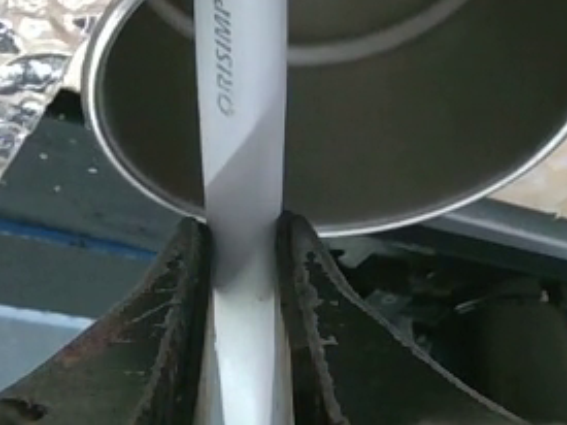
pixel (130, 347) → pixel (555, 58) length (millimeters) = 81
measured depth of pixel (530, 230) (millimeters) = 349
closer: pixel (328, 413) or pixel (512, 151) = pixel (328, 413)
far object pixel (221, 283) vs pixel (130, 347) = pixel (221, 283)
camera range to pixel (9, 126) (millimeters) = 265
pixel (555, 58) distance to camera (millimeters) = 136
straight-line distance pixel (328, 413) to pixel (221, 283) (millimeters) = 68
